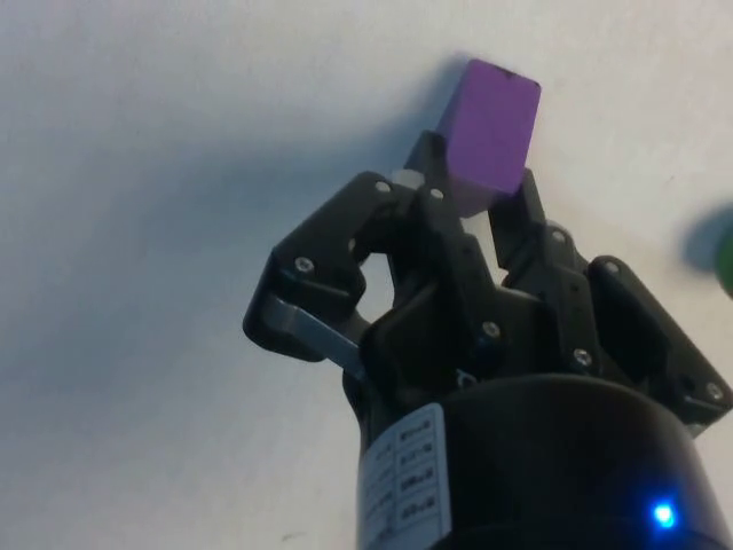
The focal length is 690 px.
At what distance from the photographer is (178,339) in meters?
0.319

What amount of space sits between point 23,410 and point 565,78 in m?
0.289

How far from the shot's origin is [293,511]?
1.298 feet

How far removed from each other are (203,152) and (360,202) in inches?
4.17

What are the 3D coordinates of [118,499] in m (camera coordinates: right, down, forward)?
(-0.137, 0.116, 0.384)

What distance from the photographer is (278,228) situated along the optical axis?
0.286 m

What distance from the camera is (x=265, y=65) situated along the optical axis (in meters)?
0.246

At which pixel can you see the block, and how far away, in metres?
(491, 128), 0.241 metres

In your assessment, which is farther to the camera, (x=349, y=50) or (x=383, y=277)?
(x=383, y=277)

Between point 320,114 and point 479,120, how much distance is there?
5.9cm

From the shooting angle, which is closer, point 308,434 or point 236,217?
point 236,217

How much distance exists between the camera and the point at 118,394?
338mm

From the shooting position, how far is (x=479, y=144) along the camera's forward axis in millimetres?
237

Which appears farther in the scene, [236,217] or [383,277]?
[383,277]

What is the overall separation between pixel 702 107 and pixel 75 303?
0.871 feet

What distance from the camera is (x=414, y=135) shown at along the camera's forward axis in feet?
0.863

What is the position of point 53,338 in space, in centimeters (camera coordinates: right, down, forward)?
(-14.2, 2.3, 31.6)

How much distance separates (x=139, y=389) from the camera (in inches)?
13.24
